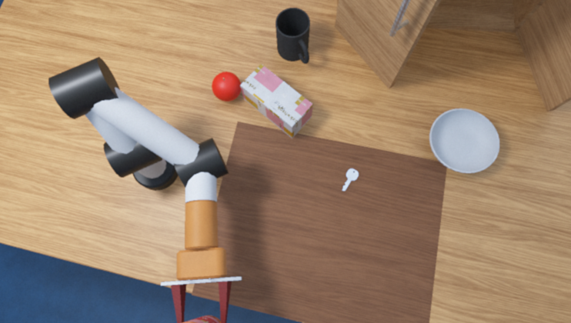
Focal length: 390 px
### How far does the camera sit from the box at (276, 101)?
79 centimetres.

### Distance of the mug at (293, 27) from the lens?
89 centimetres.

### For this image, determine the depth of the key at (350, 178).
82 centimetres.

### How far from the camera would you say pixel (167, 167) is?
80 centimetres.

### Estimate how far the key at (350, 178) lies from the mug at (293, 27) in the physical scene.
37 centimetres.

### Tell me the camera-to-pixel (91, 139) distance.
86 centimetres.

